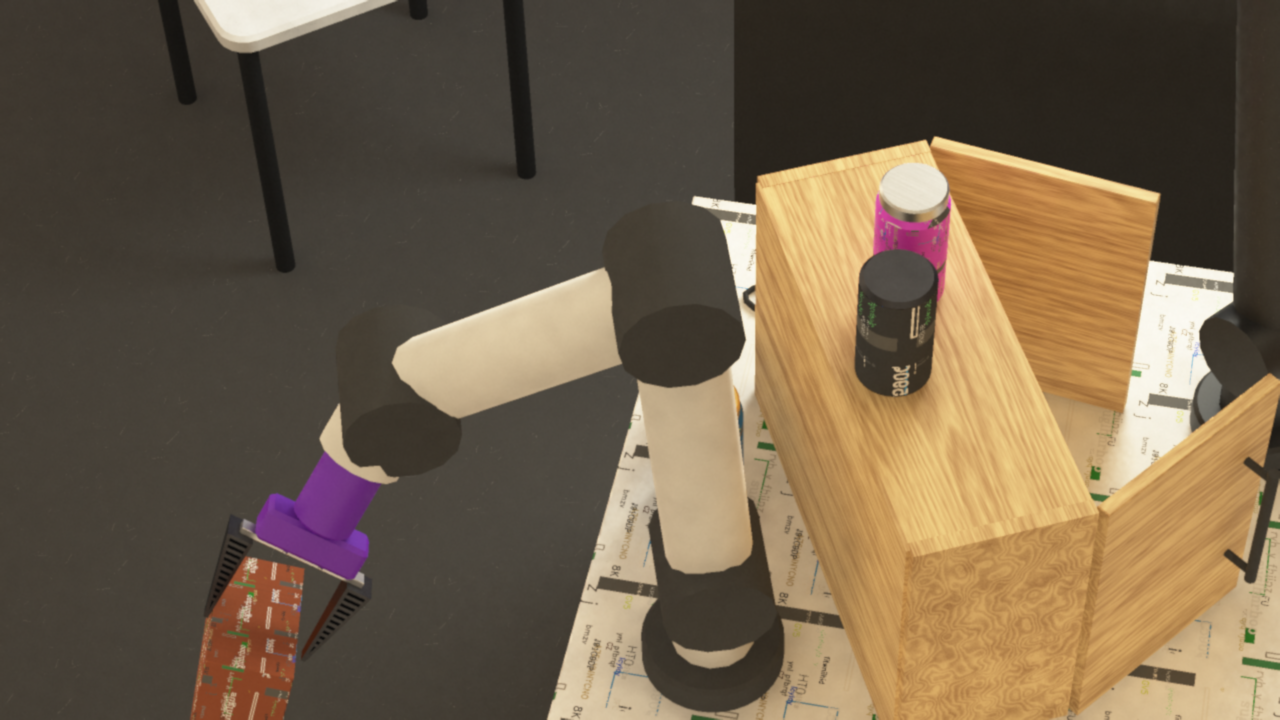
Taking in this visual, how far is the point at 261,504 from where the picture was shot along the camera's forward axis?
3.89 m

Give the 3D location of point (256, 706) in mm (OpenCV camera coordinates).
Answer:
(-326, 295, 2494)

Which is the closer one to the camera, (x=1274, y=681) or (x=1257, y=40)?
(x=1257, y=40)

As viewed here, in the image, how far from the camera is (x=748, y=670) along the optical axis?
2634 mm

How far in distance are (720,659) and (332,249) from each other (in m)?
1.69

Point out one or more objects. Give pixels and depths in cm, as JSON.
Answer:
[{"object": "can", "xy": [895, 322], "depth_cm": 240.9}]

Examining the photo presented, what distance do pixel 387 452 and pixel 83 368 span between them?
168.5 centimetres

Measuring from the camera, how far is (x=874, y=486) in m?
2.45

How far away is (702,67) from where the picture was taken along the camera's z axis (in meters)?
4.39

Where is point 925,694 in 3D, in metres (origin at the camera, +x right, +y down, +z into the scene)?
(0.248, 0.291, 2.545)

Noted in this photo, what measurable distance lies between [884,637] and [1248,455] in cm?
35.2

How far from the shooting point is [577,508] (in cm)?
387.0

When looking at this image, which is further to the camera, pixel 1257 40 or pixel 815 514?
pixel 815 514

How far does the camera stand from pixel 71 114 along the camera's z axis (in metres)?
4.36

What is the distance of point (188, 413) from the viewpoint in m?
3.99

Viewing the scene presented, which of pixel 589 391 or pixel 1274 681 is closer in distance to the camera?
pixel 1274 681

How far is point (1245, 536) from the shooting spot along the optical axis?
2.65 m

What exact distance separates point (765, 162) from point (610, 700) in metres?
0.92
